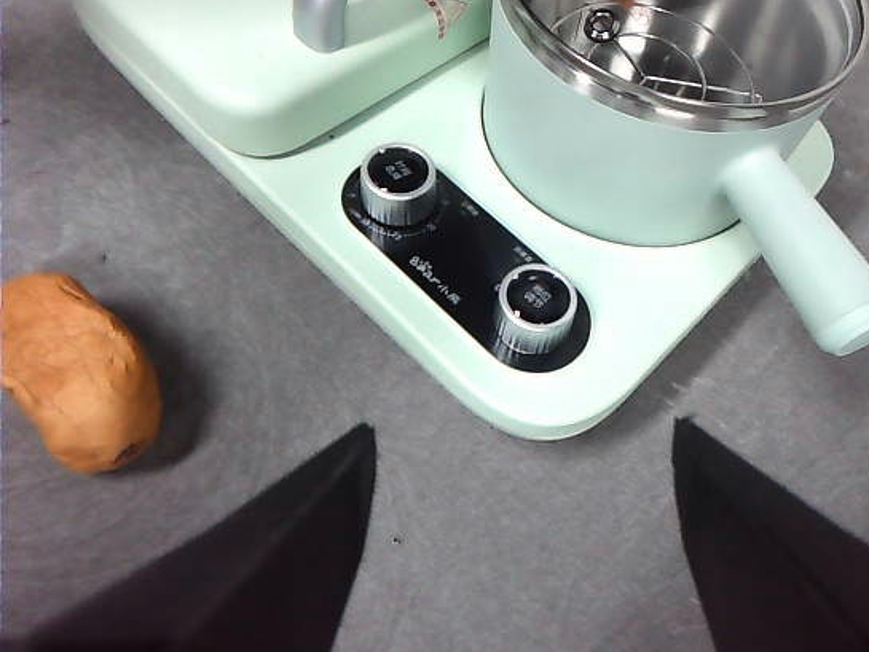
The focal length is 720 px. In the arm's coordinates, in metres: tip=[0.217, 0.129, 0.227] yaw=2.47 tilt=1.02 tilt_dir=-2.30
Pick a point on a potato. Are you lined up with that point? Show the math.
Potato: at (72, 372)
Spot straight below the gripper: below the picture
Gap right in the picture ≈ -0.161 m
Gap up in the picture ≈ 0.087 m
Picture right, in the arm's axes = (cos(yaw), sin(yaw)) = (cos(2.47), sin(2.47)) = (-0.783, 0.622)
Picture up, in the arm's axes = (-sin(yaw), cos(yaw)) = (-0.622, -0.783)
Move = gap right × picture right + gap up × picture up = -0.161 × (-0.783, 0.622) + 0.087 × (-0.622, -0.783) = (0.072, -0.168) m
New position = tip + move = (0.217, 0.129) + (0.072, -0.168) = (0.289, -0.039) m
Length of the move = √(0.072² + (-0.168)²) = 0.183 m
Lined up (within 0.02 m)? 0.183 ≥ 0.02, so no
